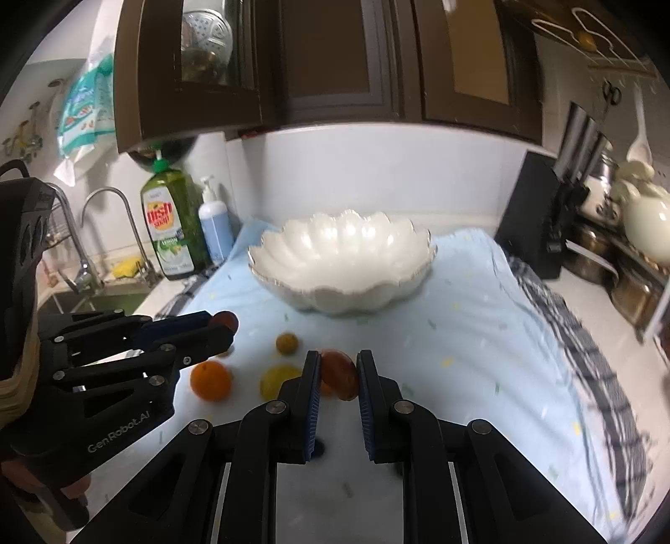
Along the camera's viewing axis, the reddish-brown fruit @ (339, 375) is 115mm out.
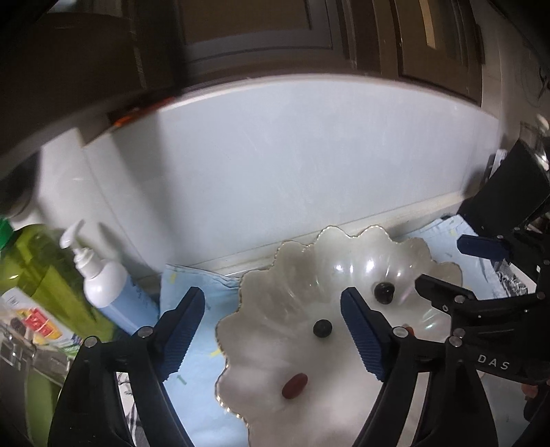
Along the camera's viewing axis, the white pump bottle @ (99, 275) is 160mm out.
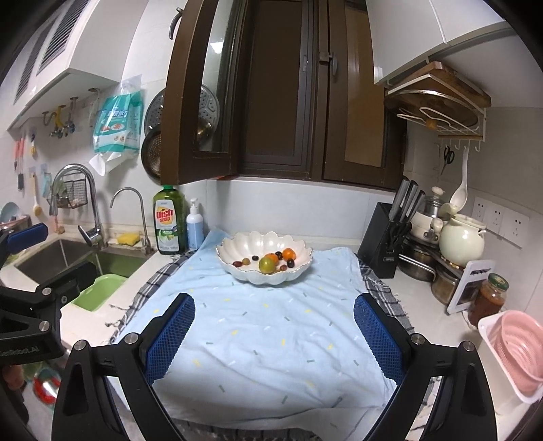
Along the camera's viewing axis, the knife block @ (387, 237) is 567mm out.
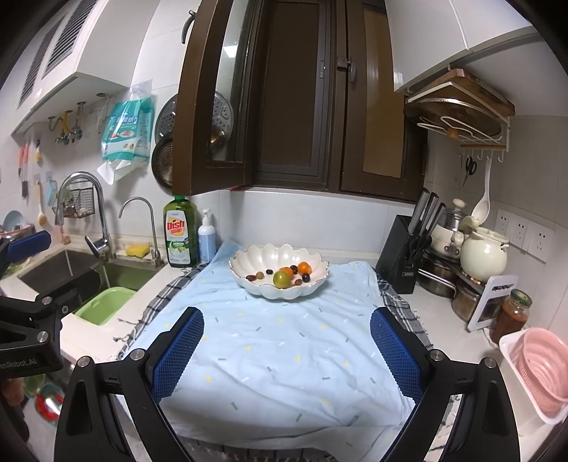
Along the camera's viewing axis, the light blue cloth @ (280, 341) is 416mm out.
